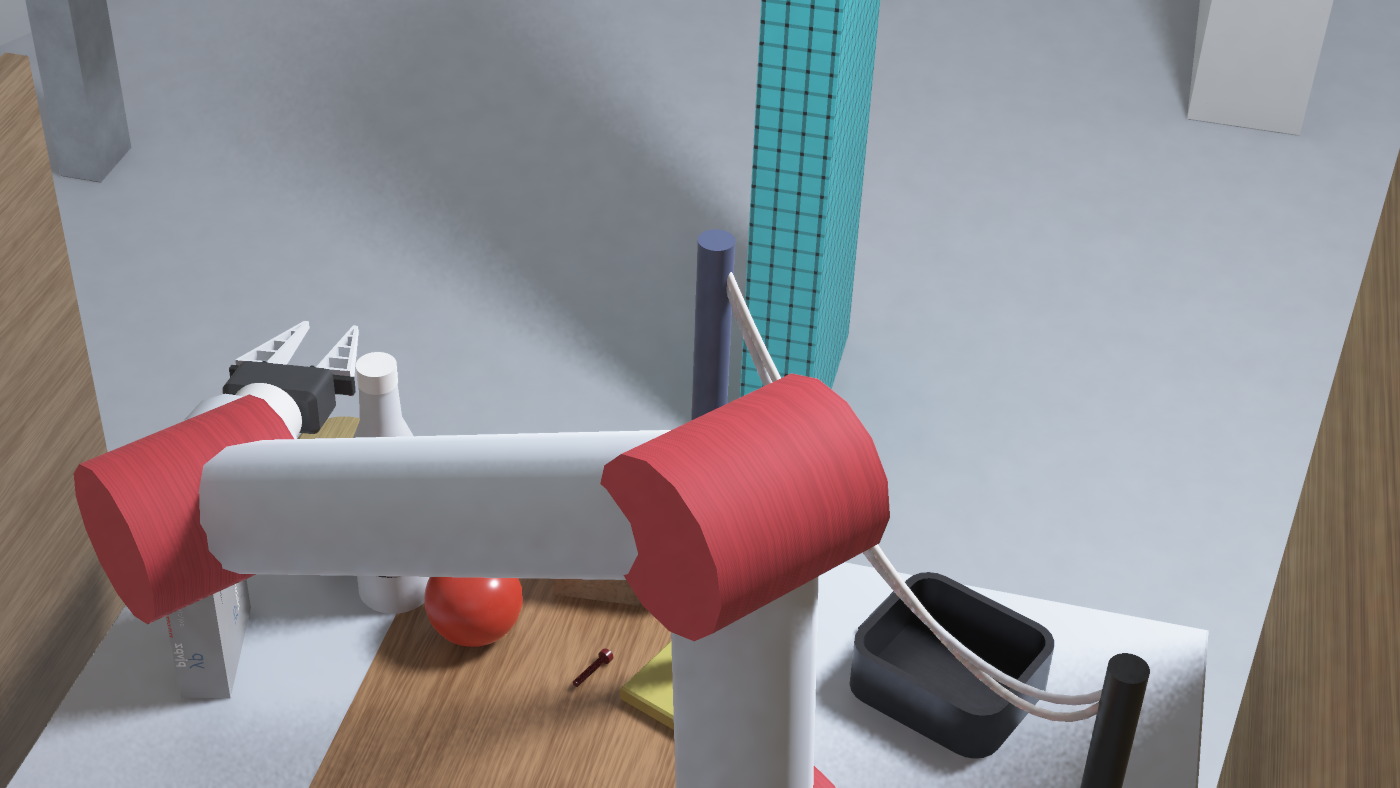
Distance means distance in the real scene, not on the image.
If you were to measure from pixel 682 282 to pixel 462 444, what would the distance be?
2.296 metres

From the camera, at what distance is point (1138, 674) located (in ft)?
4.272

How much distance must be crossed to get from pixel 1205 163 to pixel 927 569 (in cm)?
124.7

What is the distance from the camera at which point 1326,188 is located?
12.164ft

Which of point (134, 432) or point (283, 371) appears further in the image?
point (134, 432)

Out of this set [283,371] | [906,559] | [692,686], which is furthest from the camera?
[906,559]

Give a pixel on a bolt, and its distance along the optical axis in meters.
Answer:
(602,659), 1.602 meters

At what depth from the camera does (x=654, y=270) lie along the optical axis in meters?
3.447

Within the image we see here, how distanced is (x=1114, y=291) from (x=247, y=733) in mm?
2203

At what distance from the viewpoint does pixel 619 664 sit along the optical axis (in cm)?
160.9

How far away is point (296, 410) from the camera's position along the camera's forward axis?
1339 millimetres

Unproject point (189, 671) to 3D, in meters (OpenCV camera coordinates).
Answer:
(-0.386, 0.210, 1.550)

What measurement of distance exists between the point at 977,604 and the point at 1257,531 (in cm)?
149.5

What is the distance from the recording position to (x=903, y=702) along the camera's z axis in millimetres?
1557

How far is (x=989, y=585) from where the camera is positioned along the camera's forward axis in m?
2.881

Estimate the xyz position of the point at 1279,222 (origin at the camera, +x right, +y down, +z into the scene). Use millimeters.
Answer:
(1023, -303, 3617)

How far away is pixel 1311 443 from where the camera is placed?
3.145 meters

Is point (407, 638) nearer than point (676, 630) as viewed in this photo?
No
